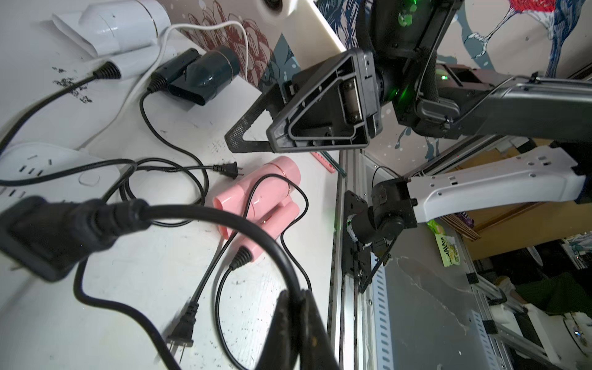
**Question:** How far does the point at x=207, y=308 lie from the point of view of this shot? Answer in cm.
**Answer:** 26.0 cm

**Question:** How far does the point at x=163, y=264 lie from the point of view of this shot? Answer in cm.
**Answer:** 25.7 cm

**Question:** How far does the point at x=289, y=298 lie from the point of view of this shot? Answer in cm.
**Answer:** 8.6 cm

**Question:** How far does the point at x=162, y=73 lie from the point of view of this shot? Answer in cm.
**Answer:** 36.3 cm

